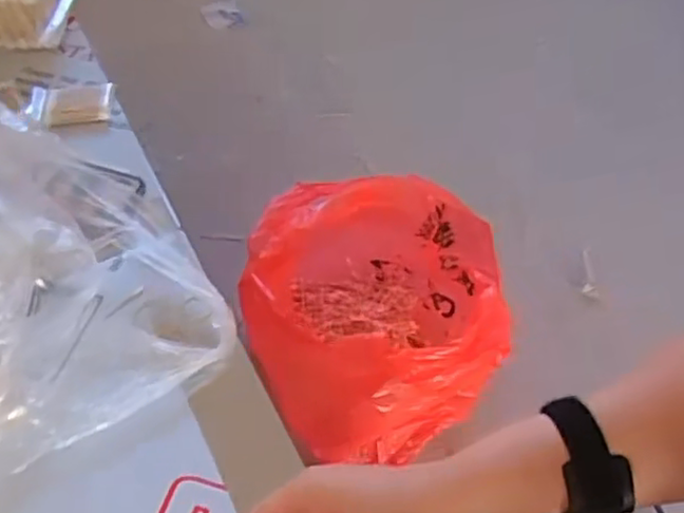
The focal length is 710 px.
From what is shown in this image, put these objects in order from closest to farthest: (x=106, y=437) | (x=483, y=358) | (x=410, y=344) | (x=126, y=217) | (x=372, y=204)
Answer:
(x=106, y=437)
(x=126, y=217)
(x=483, y=358)
(x=372, y=204)
(x=410, y=344)

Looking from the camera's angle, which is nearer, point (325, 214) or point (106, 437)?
point (106, 437)

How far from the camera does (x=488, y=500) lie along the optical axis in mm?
384

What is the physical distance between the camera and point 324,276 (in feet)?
3.800

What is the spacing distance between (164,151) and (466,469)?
1100 mm

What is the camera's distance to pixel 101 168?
2.431 ft

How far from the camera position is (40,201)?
0.667m

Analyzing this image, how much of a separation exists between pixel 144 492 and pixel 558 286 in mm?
785

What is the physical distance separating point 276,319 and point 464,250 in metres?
0.320

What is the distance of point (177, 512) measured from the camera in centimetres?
54.7

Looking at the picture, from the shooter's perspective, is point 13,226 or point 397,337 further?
point 397,337

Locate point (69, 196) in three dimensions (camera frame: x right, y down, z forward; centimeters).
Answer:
(-26.1, -5.7, 68.0)

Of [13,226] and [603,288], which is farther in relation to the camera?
[603,288]

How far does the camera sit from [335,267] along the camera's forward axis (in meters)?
1.142

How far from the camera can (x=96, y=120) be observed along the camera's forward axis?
2.630 feet

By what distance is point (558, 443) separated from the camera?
1.265 feet

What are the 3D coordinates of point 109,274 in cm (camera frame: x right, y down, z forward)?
(-21.8, 1.7, 66.5)

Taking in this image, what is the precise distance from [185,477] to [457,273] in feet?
1.851

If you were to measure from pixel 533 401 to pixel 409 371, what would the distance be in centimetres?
39.0

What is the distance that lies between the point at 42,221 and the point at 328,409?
0.424 meters

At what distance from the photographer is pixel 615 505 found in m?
0.382

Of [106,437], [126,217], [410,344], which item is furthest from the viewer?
[410,344]

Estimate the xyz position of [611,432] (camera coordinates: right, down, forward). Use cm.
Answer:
(14.6, 9.5, 38.5)
